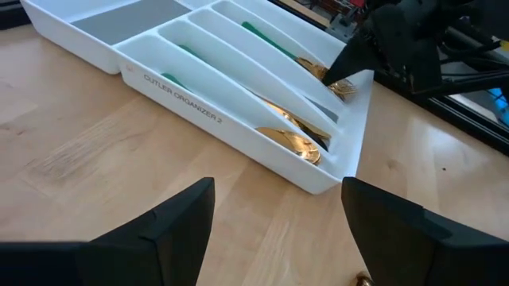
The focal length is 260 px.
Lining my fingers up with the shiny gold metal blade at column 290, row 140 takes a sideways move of 1 inch right.
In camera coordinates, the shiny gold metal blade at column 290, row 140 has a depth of 10 inches.
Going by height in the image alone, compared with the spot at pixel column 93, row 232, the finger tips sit higher.
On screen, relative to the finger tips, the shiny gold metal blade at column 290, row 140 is higher.
